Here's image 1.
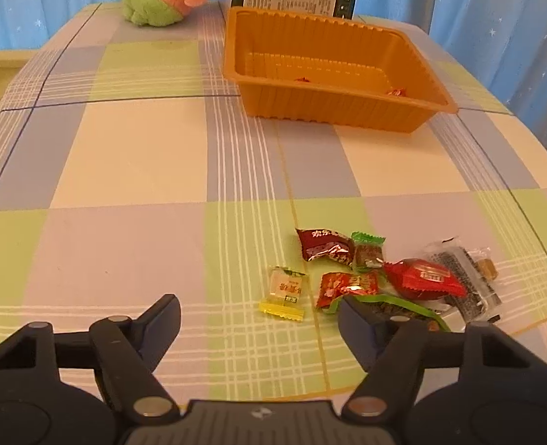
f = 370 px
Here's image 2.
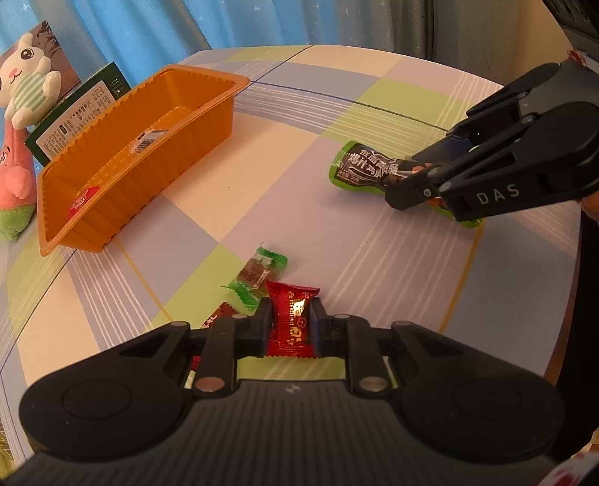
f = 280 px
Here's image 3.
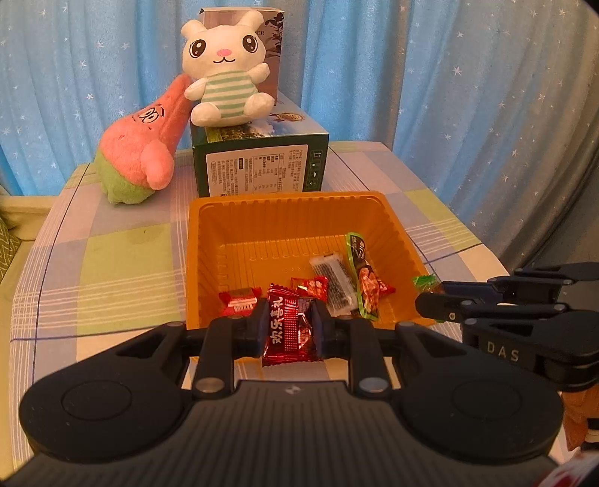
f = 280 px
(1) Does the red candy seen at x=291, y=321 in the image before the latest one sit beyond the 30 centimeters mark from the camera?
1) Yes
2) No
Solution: 2
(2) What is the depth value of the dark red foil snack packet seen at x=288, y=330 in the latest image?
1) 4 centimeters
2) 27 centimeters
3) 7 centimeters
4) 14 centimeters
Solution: 4
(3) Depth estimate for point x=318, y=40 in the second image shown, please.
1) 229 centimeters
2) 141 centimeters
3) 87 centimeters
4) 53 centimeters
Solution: 3
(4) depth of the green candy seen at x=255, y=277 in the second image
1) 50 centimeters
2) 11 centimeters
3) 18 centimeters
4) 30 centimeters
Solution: 3
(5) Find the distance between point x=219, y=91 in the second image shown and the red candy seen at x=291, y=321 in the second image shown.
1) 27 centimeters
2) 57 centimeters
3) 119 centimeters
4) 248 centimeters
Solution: 1
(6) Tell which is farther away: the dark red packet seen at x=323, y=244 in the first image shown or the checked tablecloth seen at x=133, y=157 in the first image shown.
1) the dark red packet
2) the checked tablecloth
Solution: 2
